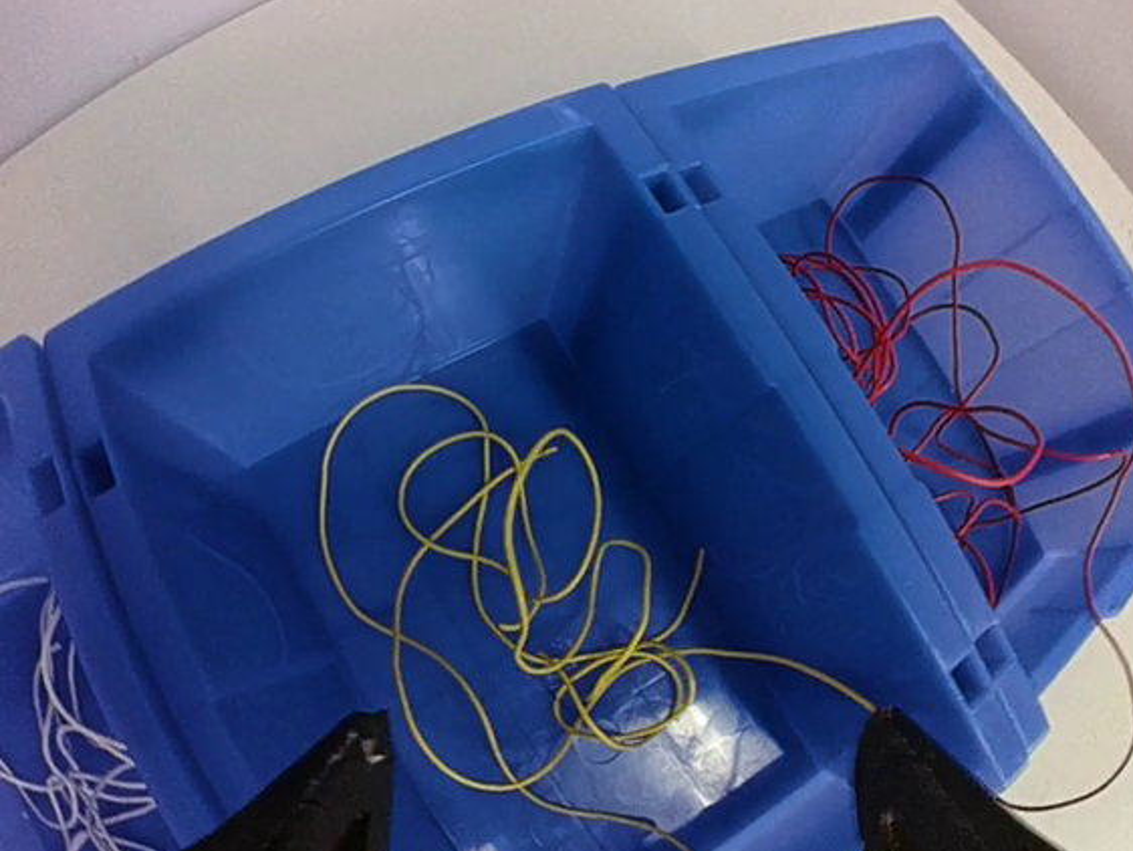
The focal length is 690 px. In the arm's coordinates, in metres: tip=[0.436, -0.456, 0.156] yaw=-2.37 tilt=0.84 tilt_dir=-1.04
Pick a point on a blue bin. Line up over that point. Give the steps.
Blue bin: at (561, 263)
Where the gripper would land: (523, 699)
Gap right in the image: about 0.001 m
Gap up in the image: about 0.136 m
Image right, in the arm's axes = (cos(yaw), sin(yaw)) = (cos(-2.37), sin(-2.37)) = (-0.717, -0.697)
Image up, in the arm's axes = (-sin(yaw), cos(yaw)) = (0.697, -0.717)
Move = gap right * image right + gap up * image up = 0.001 * (-0.717, -0.697) + 0.136 * (0.697, -0.717) = (0.094, -0.098) m
New position = tip + move = (0.436, -0.456) + (0.094, -0.098) = (0.530, -0.554) m
Length of the move = sqrt(0.094^2 + (-0.098)^2) = 0.136 m
Lined up to begin with (within 0.02 m)? 0.136 >= 0.02, so no
